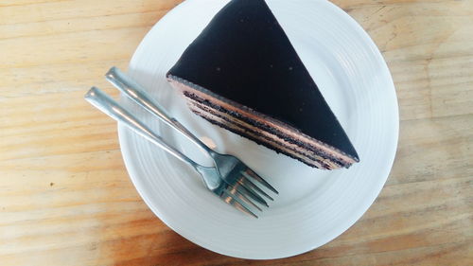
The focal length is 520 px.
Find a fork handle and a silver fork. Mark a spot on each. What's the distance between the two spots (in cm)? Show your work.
Fork handle: pixel (131, 121), depth ≈ 35.6 cm
Silver fork: pixel (154, 138), depth ≈ 35.8 cm
Difference in the image plane ≈ 1.9 cm
Depth difference = 35.8 - 35.6 = 0.2 cm
Straight-line distance = √(difference in the image plane² + depth difference²) = √(1.9² + 0.2²) = 1.9 cm
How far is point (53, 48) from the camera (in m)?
0.41
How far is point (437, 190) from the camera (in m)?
0.38
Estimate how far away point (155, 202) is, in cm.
35.4
